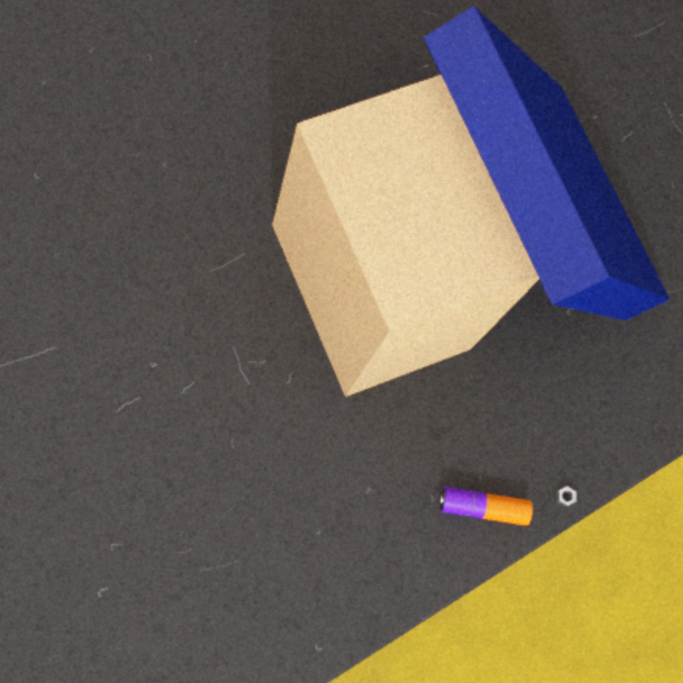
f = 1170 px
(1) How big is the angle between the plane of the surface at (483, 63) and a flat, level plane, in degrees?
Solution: 34°
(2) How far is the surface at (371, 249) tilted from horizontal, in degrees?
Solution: 0°
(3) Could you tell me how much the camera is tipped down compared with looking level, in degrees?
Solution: 73°
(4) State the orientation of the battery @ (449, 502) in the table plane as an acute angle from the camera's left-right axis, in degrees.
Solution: 7°
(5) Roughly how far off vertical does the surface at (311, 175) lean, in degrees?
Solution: 1°
